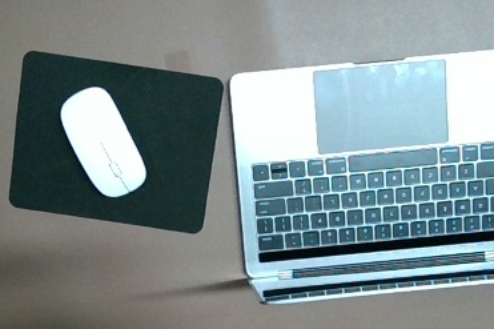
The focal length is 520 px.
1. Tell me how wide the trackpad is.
Approximately 8.3cm.
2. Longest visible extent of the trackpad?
Around 13.3cm long.
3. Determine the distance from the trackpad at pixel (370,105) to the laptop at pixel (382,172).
It comes to 6.9cm.
